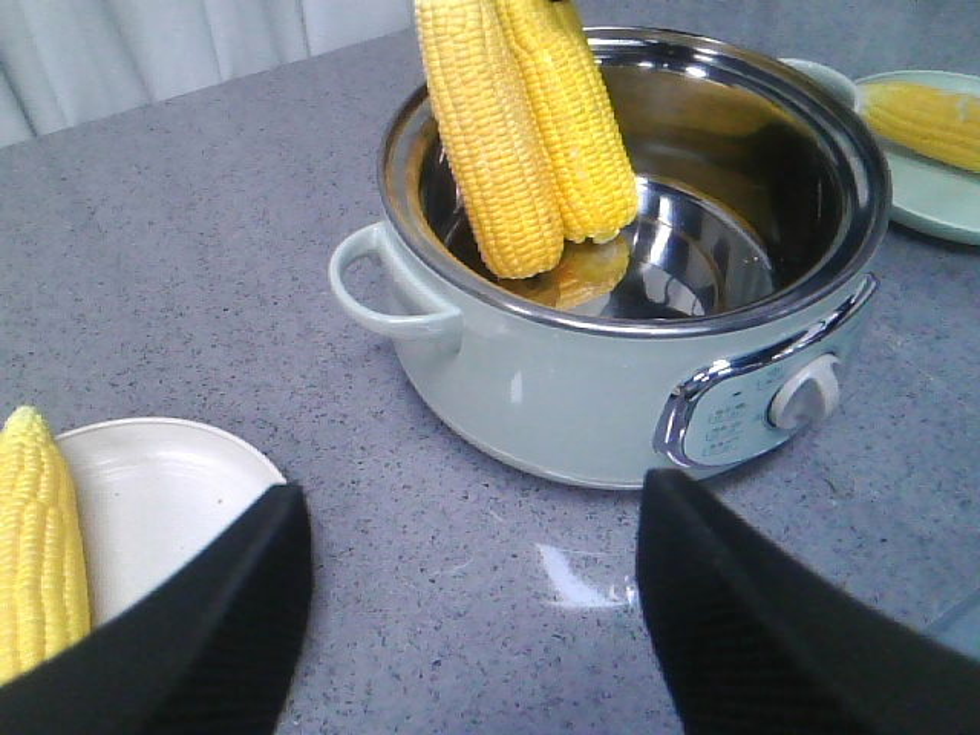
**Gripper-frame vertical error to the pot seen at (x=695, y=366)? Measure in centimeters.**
Down 4.9 cm.

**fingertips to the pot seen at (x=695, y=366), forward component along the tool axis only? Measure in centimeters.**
16.9 cm.

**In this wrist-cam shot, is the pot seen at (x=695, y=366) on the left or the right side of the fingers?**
Right.

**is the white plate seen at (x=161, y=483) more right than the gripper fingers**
No.

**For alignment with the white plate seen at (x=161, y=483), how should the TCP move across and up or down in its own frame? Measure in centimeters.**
Left 15.6 cm, then down 14.3 cm.

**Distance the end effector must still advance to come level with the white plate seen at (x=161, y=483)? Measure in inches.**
9.3 in.

